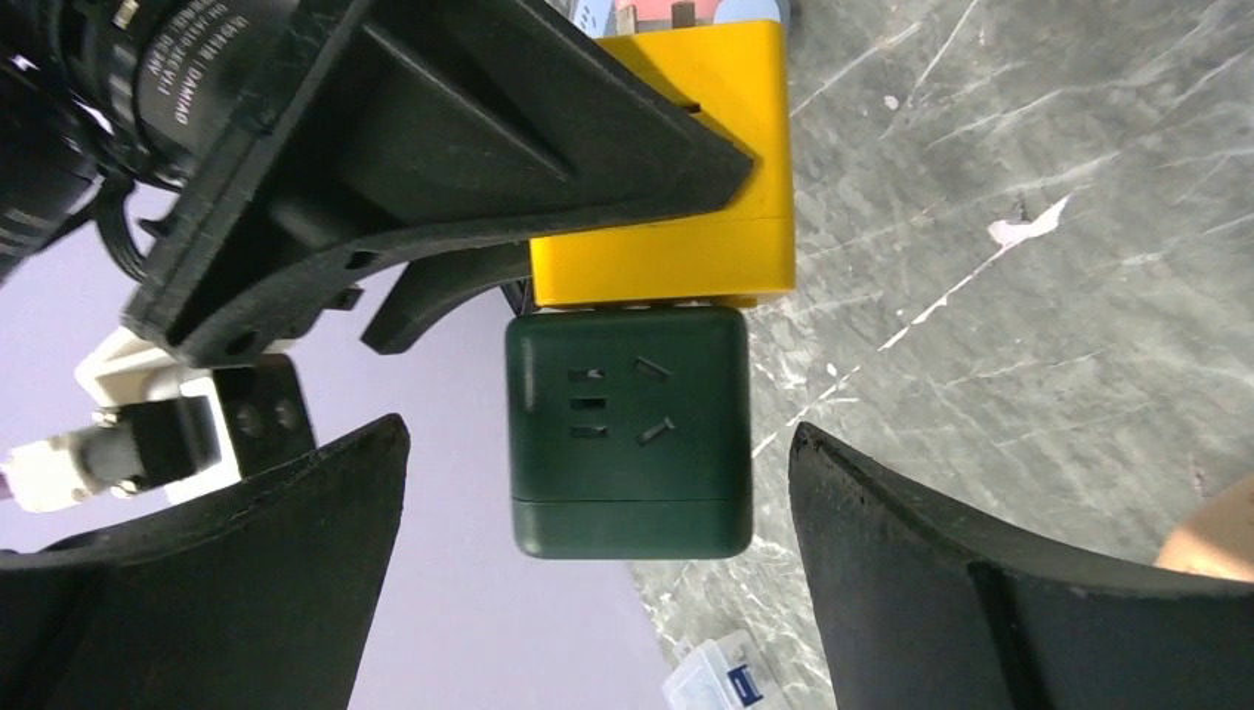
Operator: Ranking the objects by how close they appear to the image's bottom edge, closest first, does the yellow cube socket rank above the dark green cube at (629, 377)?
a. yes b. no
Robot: b
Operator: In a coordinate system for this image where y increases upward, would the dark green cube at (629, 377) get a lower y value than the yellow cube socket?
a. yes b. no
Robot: a
